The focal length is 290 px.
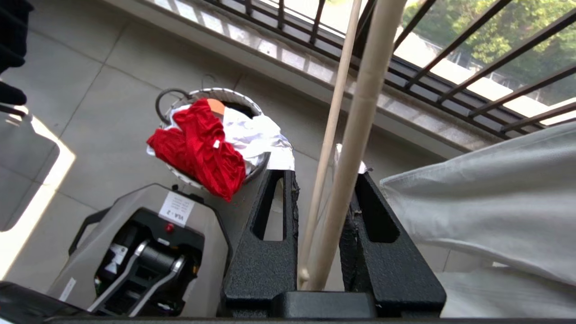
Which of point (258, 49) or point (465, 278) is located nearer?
point (465, 278)

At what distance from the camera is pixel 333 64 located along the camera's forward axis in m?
1.125

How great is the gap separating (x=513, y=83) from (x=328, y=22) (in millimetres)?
624

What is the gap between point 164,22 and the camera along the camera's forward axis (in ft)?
4.178

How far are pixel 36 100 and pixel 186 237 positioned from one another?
101.1cm

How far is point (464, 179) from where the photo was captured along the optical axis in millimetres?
566

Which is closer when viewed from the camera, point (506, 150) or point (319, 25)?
point (506, 150)

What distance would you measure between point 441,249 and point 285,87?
3.376 feet

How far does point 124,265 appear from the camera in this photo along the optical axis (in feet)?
3.471

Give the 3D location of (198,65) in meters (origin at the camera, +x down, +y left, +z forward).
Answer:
(-0.467, 0.438, 1.390)

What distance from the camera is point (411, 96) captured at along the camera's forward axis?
3.657 ft

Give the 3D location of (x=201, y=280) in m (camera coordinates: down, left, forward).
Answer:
(0.415, 0.316, 1.035)

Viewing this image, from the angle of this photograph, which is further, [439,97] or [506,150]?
[439,97]

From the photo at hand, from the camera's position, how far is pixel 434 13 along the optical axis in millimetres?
772

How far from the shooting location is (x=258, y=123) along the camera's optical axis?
99.7 centimetres

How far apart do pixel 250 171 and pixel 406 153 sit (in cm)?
79.1

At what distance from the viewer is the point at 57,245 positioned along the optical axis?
1261mm

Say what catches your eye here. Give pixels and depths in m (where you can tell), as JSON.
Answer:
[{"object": "hanger", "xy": [355, 131]}, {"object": "white garment", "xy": [256, 135], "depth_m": 0.986}, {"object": "laundry basket", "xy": [212, 92], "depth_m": 1.033}]
